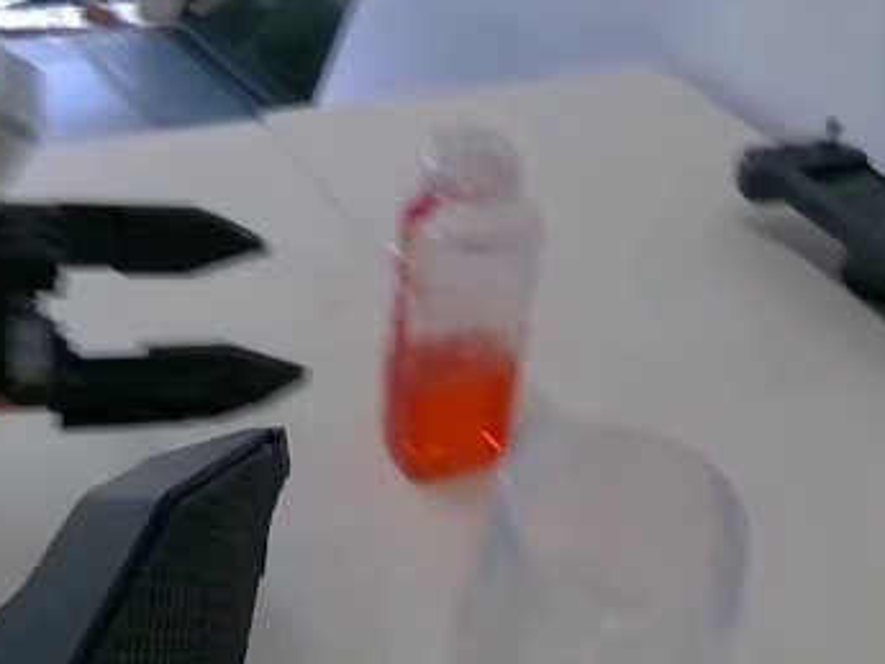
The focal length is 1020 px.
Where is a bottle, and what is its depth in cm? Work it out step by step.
Location: (468, 239)
Opposite edges: (397, 298), (527, 311)
Size in the image = sqrt((527 - 397)^2 + (311 - 298)^2) = 131 px
Actual size ≈ 5.5 cm
Depth = focal length * actual size / size in the image = 1020 * 5.5 / 131 = 42.8 cm
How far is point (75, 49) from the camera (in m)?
1.136
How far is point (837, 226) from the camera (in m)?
0.633
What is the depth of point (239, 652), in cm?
8.9
